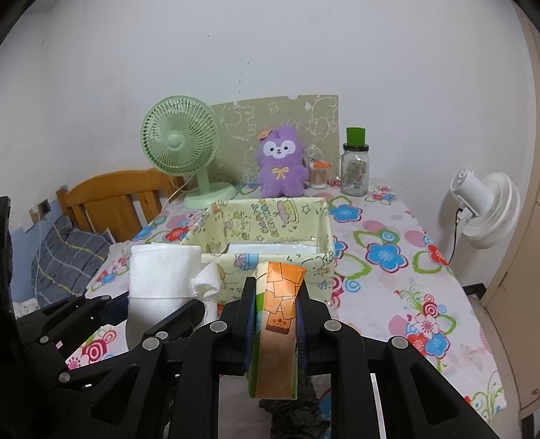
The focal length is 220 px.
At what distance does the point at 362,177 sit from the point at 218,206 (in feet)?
1.281

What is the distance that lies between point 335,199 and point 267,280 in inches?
19.90

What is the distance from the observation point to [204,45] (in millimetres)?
529

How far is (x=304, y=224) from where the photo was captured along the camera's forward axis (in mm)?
370

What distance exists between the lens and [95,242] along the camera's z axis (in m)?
0.799

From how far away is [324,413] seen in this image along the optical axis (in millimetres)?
151

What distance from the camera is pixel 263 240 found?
39.6 cm

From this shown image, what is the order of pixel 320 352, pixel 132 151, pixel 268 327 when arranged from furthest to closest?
1. pixel 132 151
2. pixel 268 327
3. pixel 320 352

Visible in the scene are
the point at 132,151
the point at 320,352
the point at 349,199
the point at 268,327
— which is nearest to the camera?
the point at 320,352

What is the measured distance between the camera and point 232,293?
0.886ft

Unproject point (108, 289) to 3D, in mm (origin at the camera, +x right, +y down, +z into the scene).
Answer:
(-327, 136, 339)

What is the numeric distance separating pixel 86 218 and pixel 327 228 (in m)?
1.302

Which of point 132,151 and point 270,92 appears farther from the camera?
point 132,151

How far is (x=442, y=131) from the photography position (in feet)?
1.808

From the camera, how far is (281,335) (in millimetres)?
89

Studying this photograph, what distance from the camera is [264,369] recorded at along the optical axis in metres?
0.082

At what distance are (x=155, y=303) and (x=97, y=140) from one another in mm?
1009

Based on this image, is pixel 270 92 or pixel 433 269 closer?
pixel 433 269

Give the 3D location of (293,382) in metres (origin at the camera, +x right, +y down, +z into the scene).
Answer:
(0.011, 0.075, 0.081)

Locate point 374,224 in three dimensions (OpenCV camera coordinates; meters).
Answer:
(0.229, 0.009, 0.443)

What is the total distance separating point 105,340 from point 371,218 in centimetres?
57.7

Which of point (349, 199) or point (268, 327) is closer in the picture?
point (268, 327)

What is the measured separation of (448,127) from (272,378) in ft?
2.880
